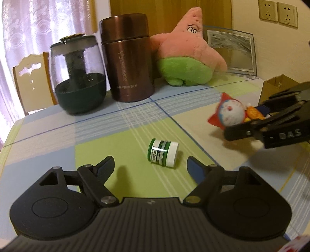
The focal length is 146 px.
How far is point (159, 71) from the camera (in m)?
0.36
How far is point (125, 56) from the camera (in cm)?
26.8
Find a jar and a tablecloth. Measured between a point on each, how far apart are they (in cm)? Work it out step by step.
Jar: pixel (163, 152), depth ≈ 16.1 cm
Tablecloth: pixel (58, 136), depth ≈ 23.0 cm
Gap in the image plane ≈ 18.6 cm
Depth gap = 23.0 - 16.1 = 6.9 cm
Straight-line distance = √(gap in the image plane² + depth gap²) = √(18.6² + 6.9²) = 19.8 cm
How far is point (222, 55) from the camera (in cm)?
42.2
